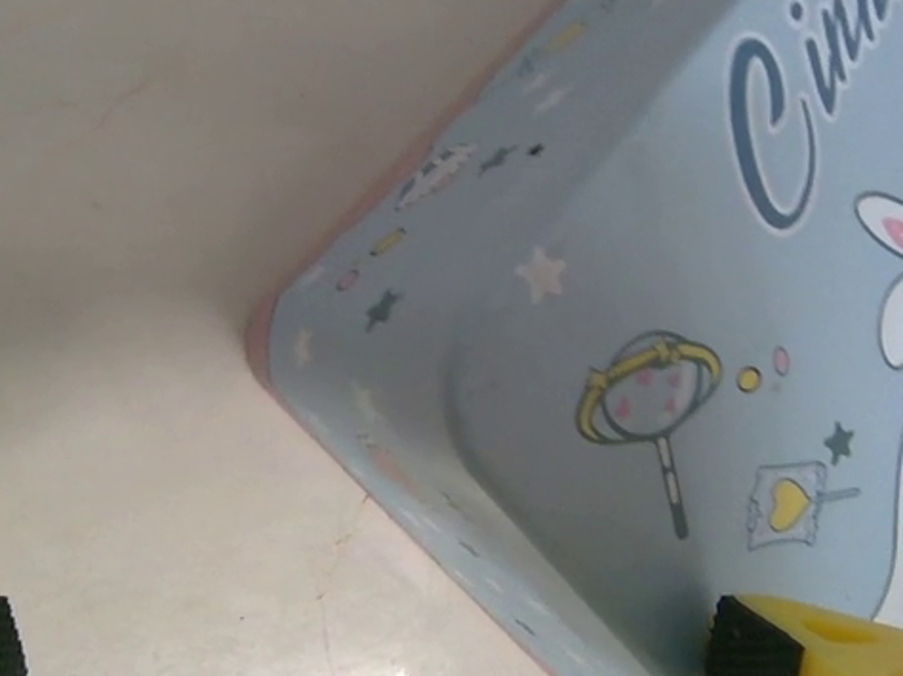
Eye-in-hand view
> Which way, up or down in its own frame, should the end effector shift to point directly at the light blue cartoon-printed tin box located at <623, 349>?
Up
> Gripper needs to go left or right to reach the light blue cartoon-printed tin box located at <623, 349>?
Right
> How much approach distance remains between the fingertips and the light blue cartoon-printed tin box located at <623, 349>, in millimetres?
16 millimetres
